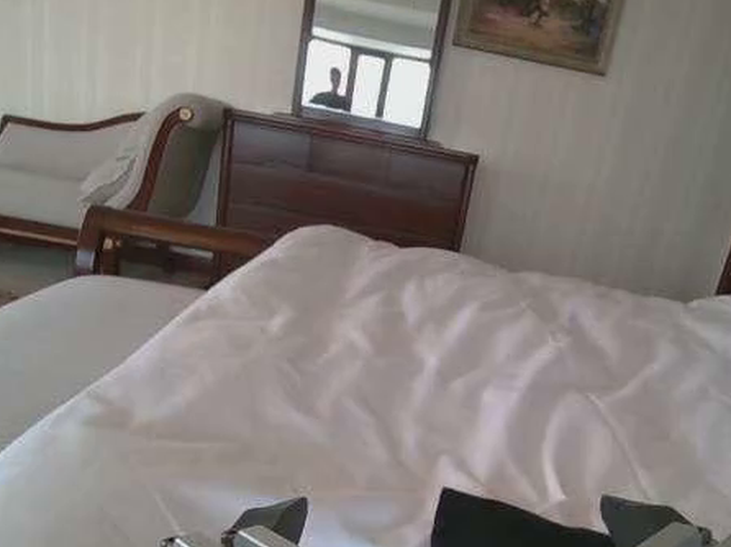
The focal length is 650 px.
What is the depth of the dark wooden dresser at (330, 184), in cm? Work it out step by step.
True size ≈ 112.8 cm
Opposite edges: (222, 173), (468, 198)
Size in the image = √((468 − 222)² + (198 − 173)²) = 247 px
Depth = focal length × true size / size in the image = 650 × 112.8 / 247 = 296.8 cm
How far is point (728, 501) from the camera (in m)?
0.558
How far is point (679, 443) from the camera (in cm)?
65.8
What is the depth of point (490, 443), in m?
0.571
